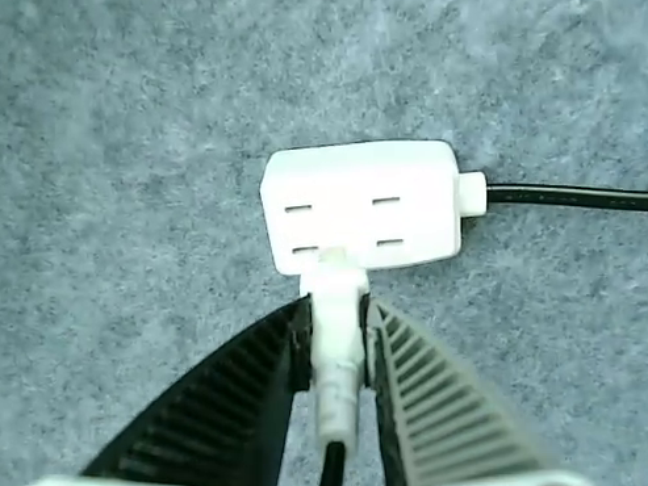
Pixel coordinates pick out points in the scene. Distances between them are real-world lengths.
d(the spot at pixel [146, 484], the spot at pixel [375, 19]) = 11.6 cm
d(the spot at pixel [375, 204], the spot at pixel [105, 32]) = 8.2 cm
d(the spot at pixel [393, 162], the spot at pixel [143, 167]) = 7.1 cm
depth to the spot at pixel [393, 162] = 14.6 cm
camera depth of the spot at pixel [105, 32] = 15.4 cm
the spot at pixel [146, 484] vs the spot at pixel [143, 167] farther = the spot at pixel [143, 167]
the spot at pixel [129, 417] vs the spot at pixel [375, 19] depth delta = 6.0 cm
